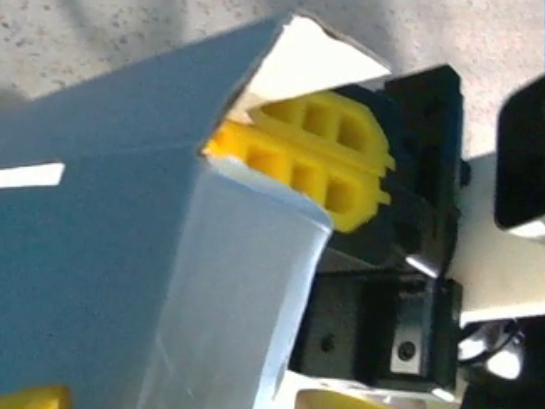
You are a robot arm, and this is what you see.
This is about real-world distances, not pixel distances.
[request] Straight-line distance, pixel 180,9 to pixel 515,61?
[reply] around 44.2 cm
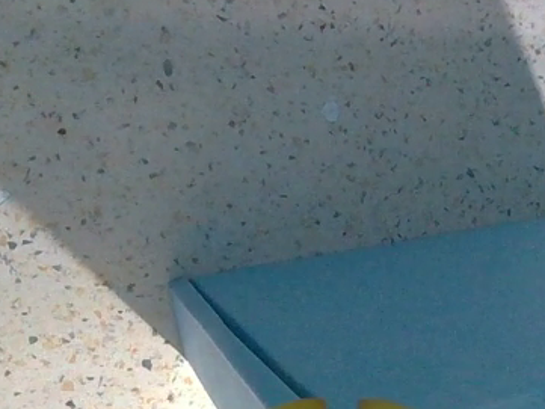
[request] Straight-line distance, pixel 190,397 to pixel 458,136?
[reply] around 15.4 cm
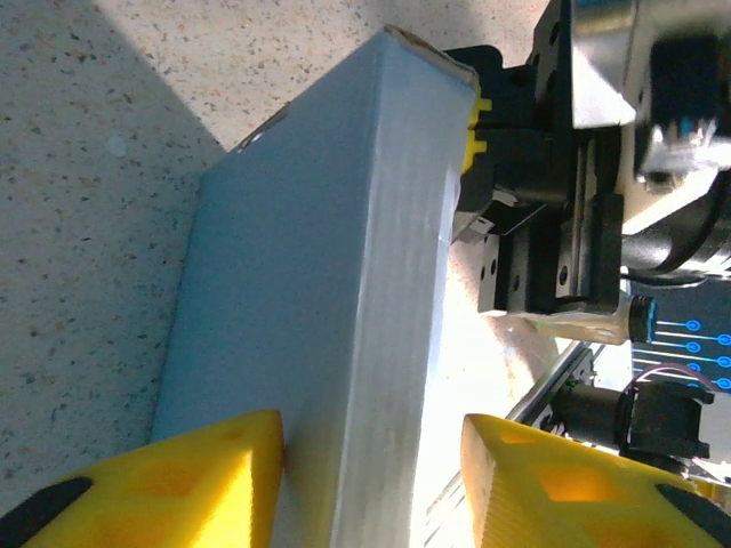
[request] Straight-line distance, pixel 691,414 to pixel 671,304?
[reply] around 34.6 cm
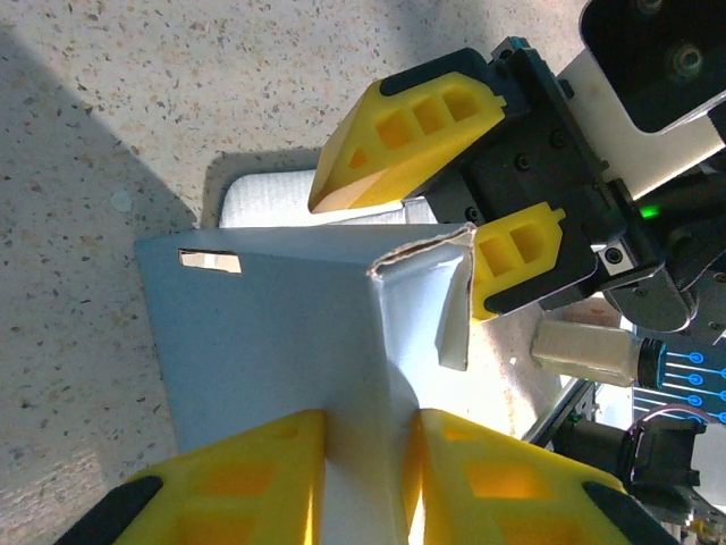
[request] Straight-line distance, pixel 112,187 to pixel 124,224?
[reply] around 1.4 cm
